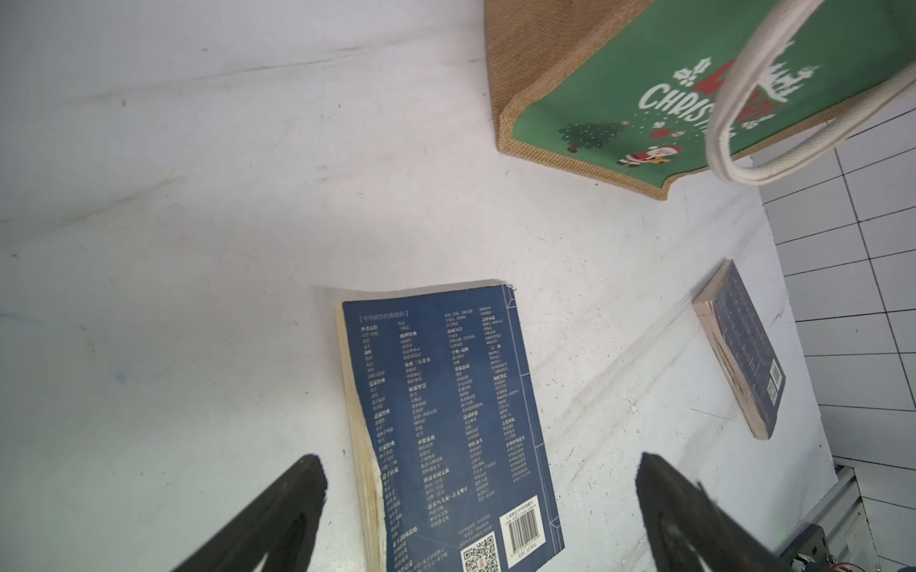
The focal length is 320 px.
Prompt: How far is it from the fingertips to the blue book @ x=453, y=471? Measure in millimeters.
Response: The blue book @ x=453, y=471 sits 116 mm from the gripper's fingertips.

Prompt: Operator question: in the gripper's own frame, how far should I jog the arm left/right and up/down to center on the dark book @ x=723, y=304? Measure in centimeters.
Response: The in-plane displacement from the gripper axis to the dark book @ x=723, y=304 amounts to 30.6 cm right and 10.9 cm down.

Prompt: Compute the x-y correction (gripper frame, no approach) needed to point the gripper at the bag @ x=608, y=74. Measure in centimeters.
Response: To line the gripper up with the bag @ x=608, y=74 in its own frame, it should move 8.9 cm right and 11.0 cm up.

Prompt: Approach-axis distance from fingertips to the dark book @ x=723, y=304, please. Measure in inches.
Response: In the pointing direction, the distance still to close between the jaws and the dark book @ x=723, y=304 is 11.1 in.

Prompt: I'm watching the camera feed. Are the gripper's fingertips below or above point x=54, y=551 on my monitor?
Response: The gripper's fingertips appear above point x=54, y=551 in the image.

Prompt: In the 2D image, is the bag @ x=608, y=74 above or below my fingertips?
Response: The bag @ x=608, y=74 appears above the fingertips in the 2D image.

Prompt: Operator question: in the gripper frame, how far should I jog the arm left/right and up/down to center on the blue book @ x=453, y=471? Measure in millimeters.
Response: The in-plane displacement from the gripper axis to the blue book @ x=453, y=471 amounts to 13 mm left and 95 mm down.

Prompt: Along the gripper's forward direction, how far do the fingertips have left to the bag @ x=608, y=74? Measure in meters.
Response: The gripper's remaining advance to be level with the bag @ x=608, y=74 is 0.189 m.

